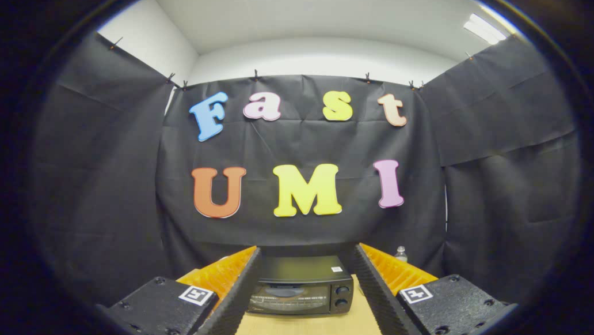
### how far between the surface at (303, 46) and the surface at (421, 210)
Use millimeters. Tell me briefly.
1818 mm or so.

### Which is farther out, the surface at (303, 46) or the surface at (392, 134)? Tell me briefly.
The surface at (303, 46), it's more distant.

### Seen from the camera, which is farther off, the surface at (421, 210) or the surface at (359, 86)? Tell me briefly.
The surface at (359, 86) is further.

